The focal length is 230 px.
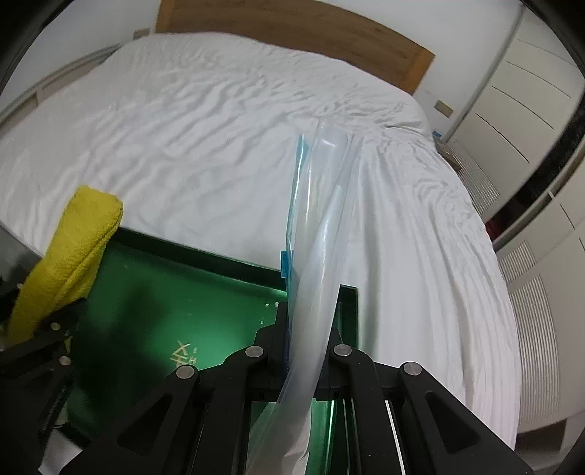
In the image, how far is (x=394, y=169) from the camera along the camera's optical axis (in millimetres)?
386

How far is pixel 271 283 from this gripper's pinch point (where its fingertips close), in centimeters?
6.3

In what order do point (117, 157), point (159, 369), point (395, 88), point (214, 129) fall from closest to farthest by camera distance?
point (159, 369) < point (117, 157) < point (214, 129) < point (395, 88)

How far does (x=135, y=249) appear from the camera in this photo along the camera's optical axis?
0.174m

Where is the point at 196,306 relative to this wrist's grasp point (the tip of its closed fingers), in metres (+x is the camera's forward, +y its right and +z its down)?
(0.038, -0.078, 0.011)

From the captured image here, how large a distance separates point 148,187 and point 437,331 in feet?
1.180

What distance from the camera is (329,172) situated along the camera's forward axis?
9.5cm

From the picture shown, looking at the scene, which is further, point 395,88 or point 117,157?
point 395,88

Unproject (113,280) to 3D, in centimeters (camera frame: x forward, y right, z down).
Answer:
(15.3, -15.6, 3.0)

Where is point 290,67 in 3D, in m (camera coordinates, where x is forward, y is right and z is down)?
(0.645, -0.012, -0.654)

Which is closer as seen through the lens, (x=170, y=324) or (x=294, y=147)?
(x=170, y=324)

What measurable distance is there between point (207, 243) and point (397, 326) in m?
0.197

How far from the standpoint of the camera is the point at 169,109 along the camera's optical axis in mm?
327

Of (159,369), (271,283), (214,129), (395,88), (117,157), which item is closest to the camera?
(159,369)

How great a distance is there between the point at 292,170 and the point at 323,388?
27.4cm

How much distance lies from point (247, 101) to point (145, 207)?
344 millimetres

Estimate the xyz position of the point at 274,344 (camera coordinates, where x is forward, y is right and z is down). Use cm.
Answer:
(8.4, -0.7, 3.8)

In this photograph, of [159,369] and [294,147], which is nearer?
[159,369]

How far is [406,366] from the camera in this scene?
2.51 inches

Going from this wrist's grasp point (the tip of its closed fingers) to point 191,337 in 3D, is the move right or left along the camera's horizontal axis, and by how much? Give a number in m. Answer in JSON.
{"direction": "left", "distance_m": 0.078}

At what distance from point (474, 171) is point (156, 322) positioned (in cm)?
158.8

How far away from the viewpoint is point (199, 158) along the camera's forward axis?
0.857 feet

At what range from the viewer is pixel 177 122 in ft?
0.991

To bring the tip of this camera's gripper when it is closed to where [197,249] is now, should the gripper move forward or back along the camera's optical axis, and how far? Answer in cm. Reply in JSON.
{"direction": "forward", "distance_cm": 4.5}

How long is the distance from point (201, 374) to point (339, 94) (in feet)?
2.501

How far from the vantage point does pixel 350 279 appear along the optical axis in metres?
0.219

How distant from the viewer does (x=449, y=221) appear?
0.344 m
